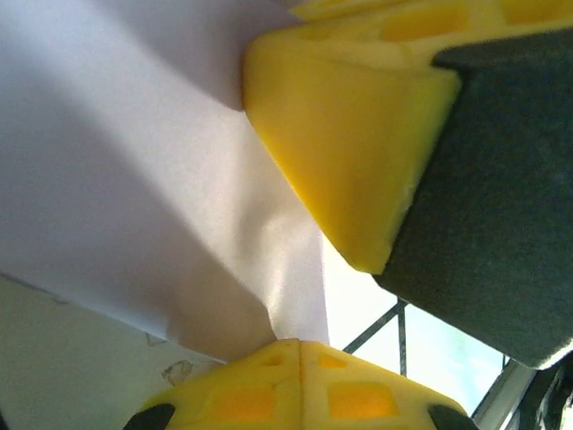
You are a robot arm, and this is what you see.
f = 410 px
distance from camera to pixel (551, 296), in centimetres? 5
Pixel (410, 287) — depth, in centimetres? 6
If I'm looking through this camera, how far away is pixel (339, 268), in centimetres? 10
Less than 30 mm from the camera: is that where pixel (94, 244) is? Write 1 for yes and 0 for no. 0
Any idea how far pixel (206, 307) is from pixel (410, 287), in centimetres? 4
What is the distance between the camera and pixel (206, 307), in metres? 0.08
